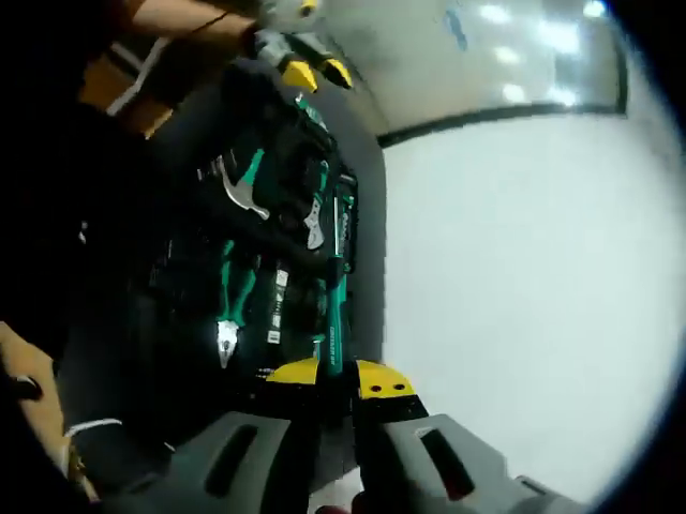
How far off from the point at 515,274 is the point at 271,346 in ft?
2.028

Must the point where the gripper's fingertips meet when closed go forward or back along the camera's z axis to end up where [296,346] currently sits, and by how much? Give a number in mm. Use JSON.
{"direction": "forward", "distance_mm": 177}

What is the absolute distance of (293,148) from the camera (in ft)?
1.214

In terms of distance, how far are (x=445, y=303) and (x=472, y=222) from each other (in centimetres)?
27.5

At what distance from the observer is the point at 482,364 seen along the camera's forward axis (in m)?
0.452

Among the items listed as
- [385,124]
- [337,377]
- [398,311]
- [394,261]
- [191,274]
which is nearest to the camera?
[337,377]

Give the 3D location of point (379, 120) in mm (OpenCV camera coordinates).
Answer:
(182, -628, 905)

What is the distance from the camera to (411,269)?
0.693 meters

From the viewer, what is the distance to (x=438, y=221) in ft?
2.303

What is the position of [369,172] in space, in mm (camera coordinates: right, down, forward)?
(97, -283, 731)

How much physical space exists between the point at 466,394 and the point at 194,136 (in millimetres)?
757

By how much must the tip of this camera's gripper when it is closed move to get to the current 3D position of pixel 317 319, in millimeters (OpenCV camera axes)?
(-48, 47, 227)

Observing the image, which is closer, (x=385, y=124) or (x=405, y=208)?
(x=405, y=208)

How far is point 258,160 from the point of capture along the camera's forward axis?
0.302 m

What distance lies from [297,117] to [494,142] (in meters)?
0.779

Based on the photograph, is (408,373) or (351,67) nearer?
(408,373)

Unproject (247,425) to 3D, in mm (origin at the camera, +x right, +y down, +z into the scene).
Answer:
(-27, 50, 48)

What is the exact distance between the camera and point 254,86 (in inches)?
11.82

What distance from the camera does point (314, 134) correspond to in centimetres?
43.4

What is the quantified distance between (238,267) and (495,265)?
632mm

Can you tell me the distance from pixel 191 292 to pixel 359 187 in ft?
1.751

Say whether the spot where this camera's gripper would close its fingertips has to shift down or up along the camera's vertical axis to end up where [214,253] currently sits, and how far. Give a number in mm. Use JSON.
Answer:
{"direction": "up", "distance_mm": 58}

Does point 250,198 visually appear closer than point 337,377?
No

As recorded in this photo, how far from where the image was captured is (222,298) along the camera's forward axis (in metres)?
0.228

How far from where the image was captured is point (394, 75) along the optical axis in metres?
0.679

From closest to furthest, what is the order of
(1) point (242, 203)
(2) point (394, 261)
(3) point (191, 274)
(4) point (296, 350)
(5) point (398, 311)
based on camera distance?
(3) point (191, 274) < (1) point (242, 203) < (4) point (296, 350) < (5) point (398, 311) < (2) point (394, 261)

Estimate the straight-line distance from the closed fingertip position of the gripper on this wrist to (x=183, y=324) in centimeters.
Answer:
17.9
